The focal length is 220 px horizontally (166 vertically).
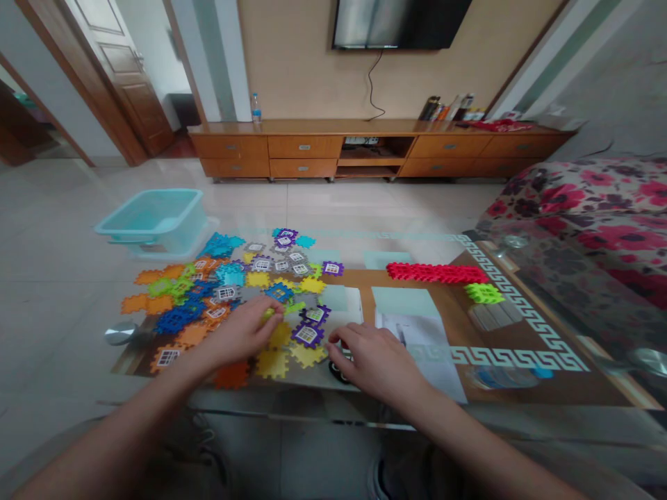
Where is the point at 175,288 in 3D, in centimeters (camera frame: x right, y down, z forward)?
(-34.3, 11.2, 40.9)

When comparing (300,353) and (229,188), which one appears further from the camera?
(229,188)

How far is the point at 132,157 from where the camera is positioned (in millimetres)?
1702

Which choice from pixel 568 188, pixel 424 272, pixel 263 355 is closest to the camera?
pixel 263 355

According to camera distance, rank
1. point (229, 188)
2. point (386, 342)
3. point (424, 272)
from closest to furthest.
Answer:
point (386, 342) → point (424, 272) → point (229, 188)

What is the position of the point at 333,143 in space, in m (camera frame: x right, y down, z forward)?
(-0.012, -0.964, 1.498)

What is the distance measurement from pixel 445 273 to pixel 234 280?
0.48m

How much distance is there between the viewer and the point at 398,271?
54.3cm

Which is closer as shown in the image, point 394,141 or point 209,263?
point 209,263

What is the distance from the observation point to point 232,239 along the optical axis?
22.40 inches

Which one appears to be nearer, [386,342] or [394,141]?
[386,342]

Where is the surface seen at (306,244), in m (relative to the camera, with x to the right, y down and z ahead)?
(-0.077, -0.019, 0.590)

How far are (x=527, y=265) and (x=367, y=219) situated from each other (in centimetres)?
83.1

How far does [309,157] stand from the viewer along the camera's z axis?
1541 mm

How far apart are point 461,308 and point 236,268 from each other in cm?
82.1

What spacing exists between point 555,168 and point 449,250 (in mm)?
618

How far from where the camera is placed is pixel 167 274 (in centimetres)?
43.9

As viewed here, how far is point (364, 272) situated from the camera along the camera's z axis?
115.6cm

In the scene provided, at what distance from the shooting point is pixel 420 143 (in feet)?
5.20

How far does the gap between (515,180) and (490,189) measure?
1106 mm

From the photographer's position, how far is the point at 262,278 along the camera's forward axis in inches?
18.65

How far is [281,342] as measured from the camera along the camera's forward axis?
0.37 metres

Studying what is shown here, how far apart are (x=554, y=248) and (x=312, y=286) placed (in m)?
0.99
